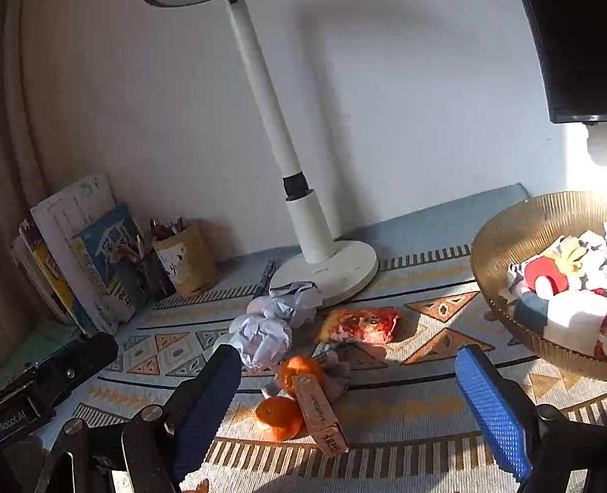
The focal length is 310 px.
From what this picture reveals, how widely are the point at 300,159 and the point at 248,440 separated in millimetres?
396

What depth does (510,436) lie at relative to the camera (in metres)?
0.057

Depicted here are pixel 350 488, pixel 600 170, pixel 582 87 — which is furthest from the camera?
pixel 600 170

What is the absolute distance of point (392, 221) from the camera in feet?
1.574

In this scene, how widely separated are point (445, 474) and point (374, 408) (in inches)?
3.36

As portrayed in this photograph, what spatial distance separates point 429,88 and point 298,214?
0.869 ft

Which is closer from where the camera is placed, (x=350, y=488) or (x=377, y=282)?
(x=350, y=488)

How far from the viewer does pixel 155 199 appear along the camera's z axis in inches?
23.02

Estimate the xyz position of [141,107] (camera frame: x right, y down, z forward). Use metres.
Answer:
(-0.324, -0.272, 0.502)

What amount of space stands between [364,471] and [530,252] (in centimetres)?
28.7

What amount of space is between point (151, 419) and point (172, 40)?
588 millimetres

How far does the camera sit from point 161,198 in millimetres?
579

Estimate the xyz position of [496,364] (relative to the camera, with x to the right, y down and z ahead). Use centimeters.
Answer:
(15.9, 9.9, 20.8)

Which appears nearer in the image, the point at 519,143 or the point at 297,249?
the point at 519,143

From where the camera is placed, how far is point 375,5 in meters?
0.337

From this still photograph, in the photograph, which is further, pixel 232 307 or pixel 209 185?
pixel 209 185

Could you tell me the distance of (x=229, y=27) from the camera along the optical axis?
0.403 metres

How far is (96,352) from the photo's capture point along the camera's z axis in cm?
14.0

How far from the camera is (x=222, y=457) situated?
8.76 inches

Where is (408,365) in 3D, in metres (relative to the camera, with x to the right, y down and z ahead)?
(0.091, 0.106, 0.249)

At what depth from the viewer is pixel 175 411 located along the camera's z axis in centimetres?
7.5

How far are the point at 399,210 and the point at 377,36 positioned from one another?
0.276m

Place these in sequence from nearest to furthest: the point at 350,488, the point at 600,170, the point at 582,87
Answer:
the point at 350,488, the point at 582,87, the point at 600,170
